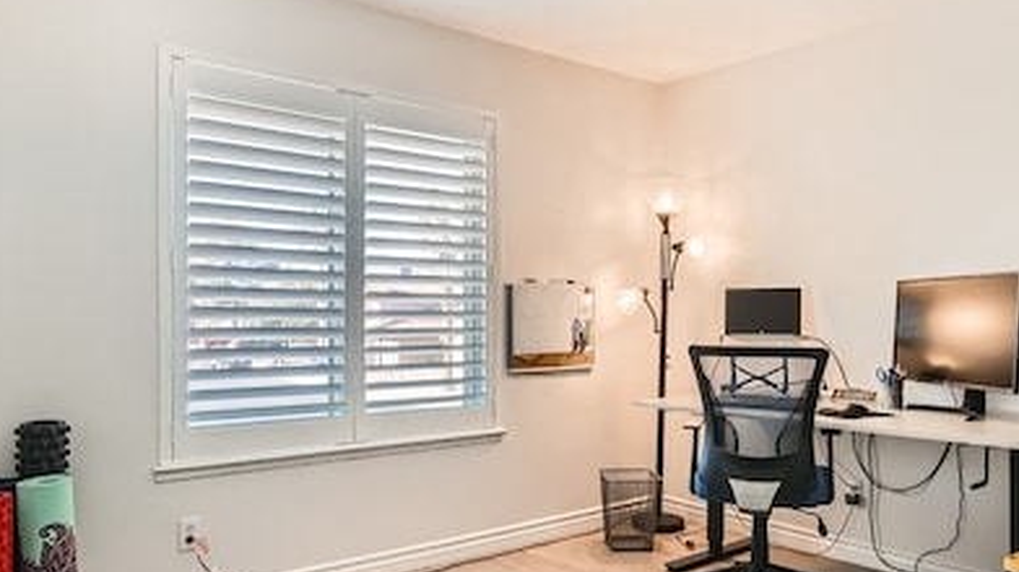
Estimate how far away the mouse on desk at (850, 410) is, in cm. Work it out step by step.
Edge pixels: (819, 412), (889, 412)
True span ≈ 28.3 cm
Span in pixels = 889 − 819 = 70 px
Focal length ≈ 820 px
Depth = focal length × true span / span in pixels = 820 × 28.3 / 70 = 331.5 cm
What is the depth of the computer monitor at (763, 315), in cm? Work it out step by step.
Edge pixels: (723, 312), (803, 312)
True span ≈ 39.6 cm
Span in pixels = 803 − 723 = 80 px
Depth = focal length × true span / span in pixels = 820 × 39.6 / 80 = 405.9 cm
